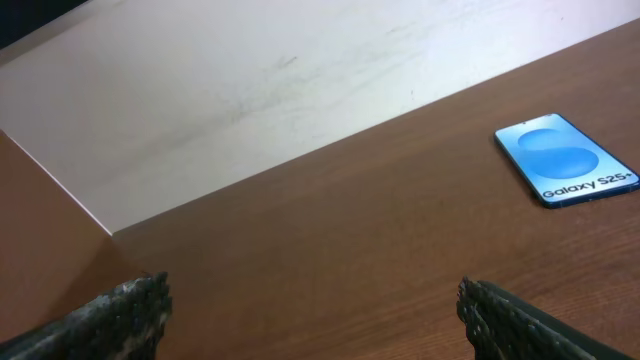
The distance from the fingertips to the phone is 0.329 m.
